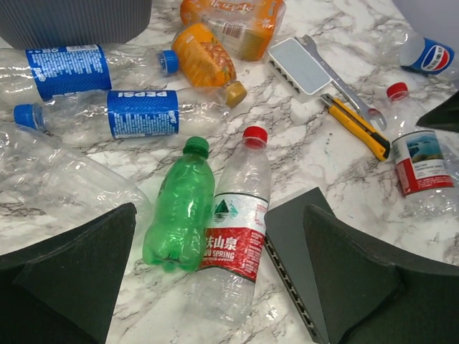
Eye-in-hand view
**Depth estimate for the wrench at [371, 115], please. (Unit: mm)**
Maybe 479 mm.

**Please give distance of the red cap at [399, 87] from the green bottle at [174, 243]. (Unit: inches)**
I'd say 17.5 in.

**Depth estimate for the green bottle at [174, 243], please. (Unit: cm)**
Roughly 25.9 cm from the viewpoint.

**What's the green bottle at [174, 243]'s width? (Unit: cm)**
roughly 5.7 cm

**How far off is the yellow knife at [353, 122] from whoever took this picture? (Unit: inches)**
I'd estimate 17.7 in.

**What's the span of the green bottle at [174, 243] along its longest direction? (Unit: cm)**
It's 15.8 cm long.

